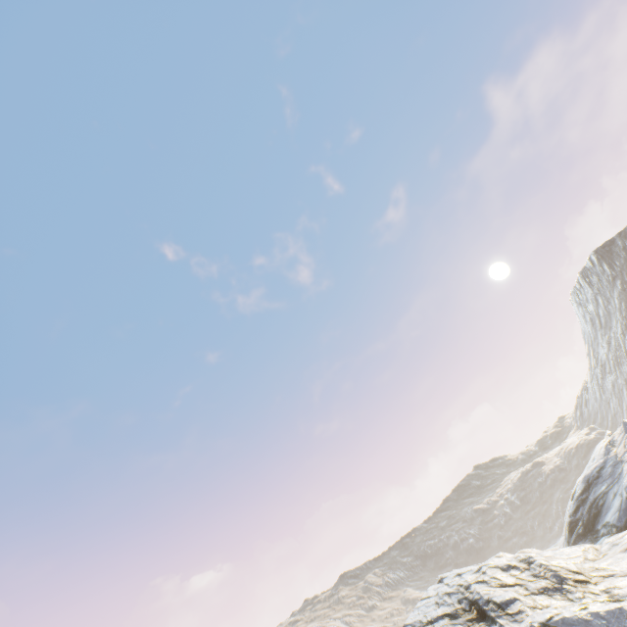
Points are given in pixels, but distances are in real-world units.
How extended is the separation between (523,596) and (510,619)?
2056 millimetres

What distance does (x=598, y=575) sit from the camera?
15.0m

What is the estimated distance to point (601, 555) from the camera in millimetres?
19062

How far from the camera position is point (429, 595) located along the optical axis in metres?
19.6

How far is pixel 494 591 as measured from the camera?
51.9ft

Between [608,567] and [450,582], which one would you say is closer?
[608,567]

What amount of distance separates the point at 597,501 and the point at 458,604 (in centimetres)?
1730

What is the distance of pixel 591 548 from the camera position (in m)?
20.9

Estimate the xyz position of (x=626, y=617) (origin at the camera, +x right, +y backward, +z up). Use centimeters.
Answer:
(981, -983, -954)

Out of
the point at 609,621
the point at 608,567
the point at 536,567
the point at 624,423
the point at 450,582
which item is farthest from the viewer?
the point at 624,423

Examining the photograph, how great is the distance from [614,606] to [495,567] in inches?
366

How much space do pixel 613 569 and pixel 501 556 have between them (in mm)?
6440

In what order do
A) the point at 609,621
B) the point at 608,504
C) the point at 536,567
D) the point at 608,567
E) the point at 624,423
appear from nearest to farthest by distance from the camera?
the point at 609,621 < the point at 608,567 < the point at 536,567 < the point at 608,504 < the point at 624,423

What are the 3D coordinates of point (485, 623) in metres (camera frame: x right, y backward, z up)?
(7.82, -14.25, -14.09)

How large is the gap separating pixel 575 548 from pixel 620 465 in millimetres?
7469

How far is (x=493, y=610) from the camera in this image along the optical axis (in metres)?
14.5

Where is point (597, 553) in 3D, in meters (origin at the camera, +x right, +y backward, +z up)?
(18.55, -20.50, -15.66)

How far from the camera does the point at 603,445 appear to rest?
1089 inches

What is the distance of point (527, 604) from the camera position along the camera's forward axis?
1394 cm

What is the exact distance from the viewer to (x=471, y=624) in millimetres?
14695

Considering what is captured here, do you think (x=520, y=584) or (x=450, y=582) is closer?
(x=520, y=584)

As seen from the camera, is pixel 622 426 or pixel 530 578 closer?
pixel 530 578

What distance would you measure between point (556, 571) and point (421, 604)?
7896 millimetres
